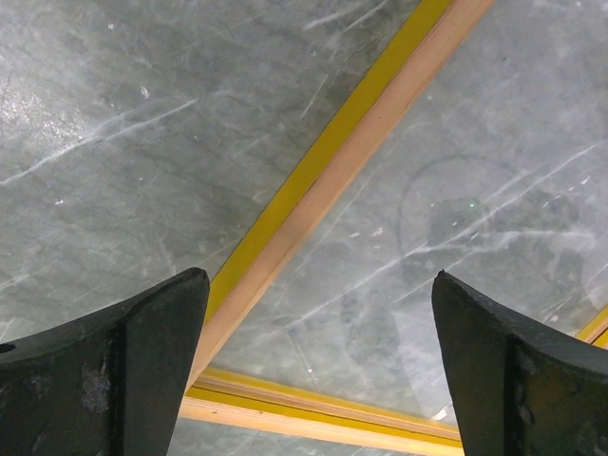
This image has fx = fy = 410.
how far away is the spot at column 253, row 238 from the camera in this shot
18.8 cm
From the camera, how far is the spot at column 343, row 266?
22.0 cm
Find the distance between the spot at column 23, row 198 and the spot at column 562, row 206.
28.4 cm
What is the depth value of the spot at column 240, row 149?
17.2 cm
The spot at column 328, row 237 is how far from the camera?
20.7 cm
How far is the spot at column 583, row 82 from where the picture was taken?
20.5 cm
